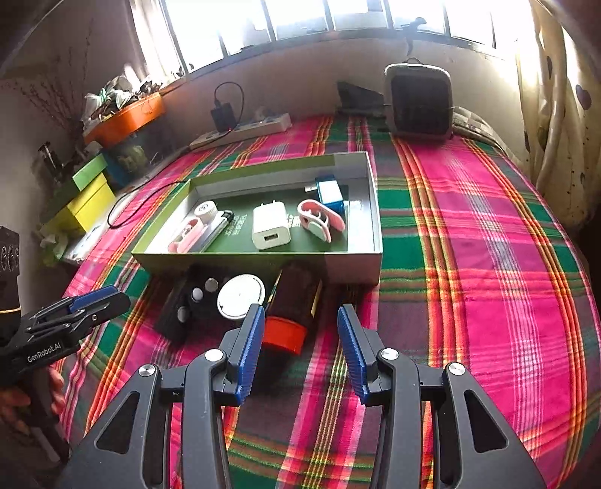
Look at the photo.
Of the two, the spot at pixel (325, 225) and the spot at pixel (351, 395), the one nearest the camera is the spot at pixel (351, 395).
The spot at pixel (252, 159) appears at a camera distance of 37 centimeters.
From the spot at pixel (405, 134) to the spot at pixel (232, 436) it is 43 centimeters.
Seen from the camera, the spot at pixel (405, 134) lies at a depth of 32 centimeters.
